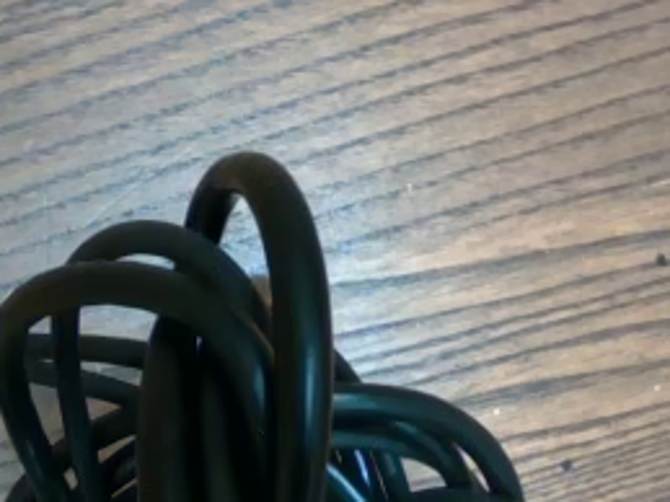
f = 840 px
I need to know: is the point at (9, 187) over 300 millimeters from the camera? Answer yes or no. no
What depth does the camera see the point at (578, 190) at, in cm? 21.4 centimeters
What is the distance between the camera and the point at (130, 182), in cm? 19.0 centimeters
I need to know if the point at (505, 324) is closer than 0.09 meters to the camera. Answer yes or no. no
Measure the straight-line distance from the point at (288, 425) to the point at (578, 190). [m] 0.152 meters
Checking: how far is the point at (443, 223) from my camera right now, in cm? 20.4 centimeters
